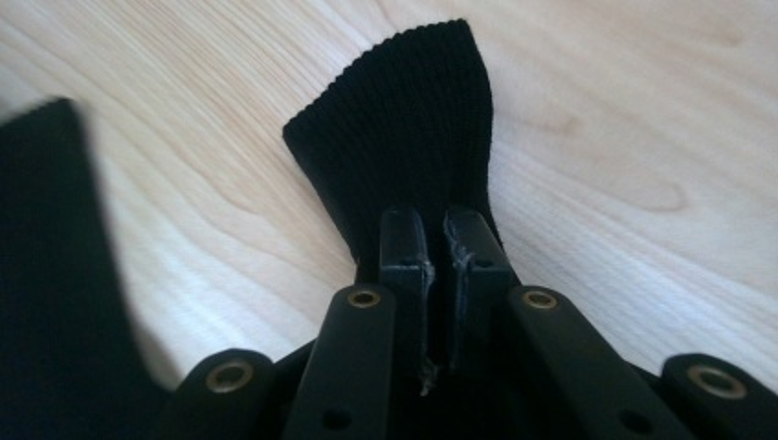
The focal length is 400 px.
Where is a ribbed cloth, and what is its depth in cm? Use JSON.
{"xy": [388, 140], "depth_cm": 11.3}
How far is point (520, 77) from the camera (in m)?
0.144
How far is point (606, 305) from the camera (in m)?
0.122
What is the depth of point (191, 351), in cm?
12.9
